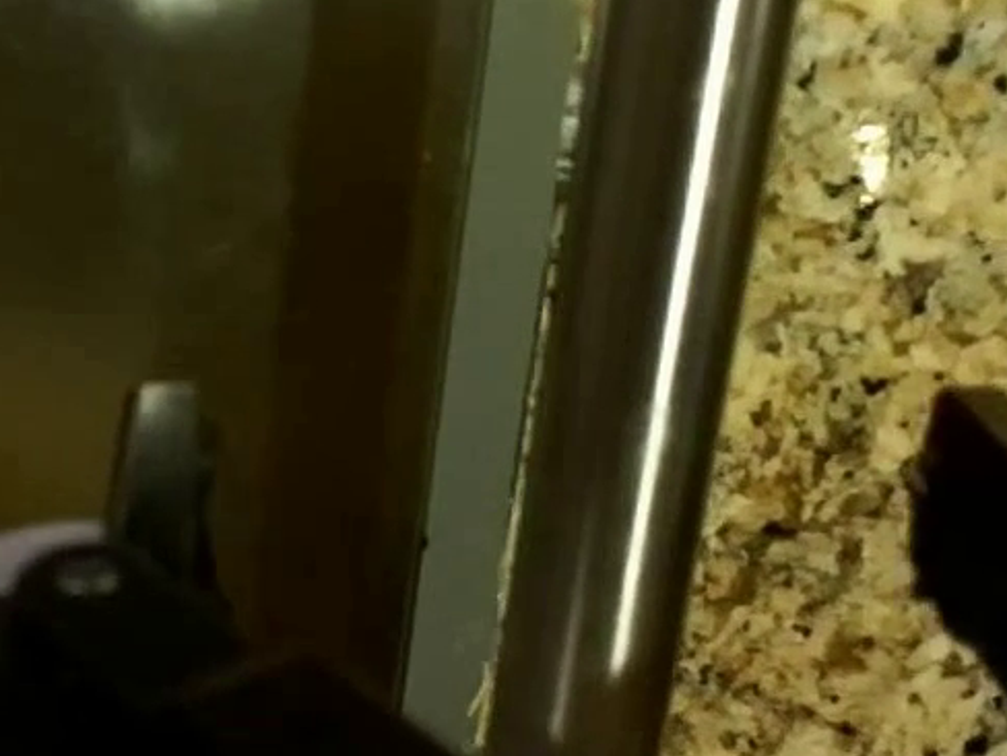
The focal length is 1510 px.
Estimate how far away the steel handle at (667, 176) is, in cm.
14.9
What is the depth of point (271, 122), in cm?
20.5
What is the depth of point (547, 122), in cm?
27.3
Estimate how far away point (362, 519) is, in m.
0.23
